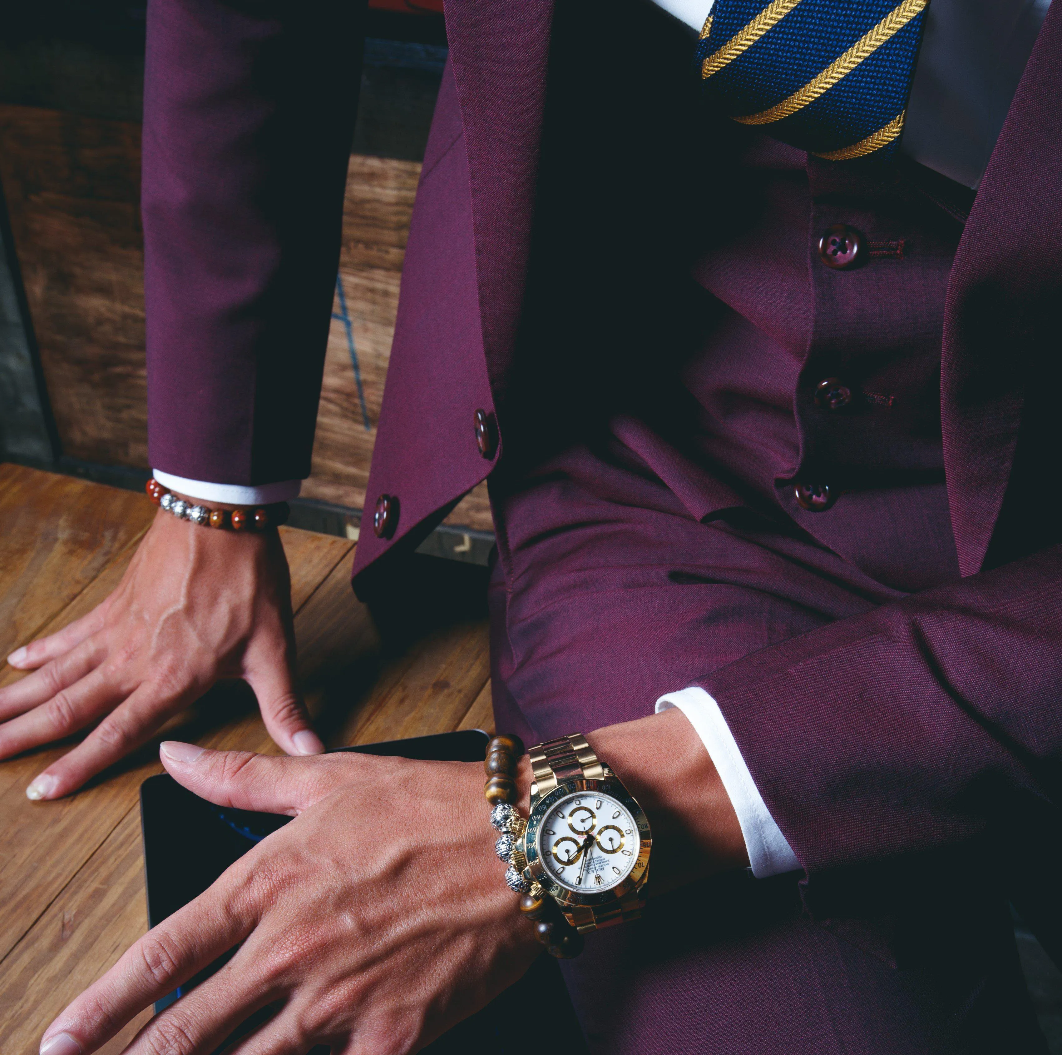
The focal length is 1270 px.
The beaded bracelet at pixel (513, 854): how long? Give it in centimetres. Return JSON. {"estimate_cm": 7}
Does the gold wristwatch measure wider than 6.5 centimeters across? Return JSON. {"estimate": false}
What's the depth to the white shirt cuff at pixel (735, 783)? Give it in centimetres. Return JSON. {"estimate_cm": 41}
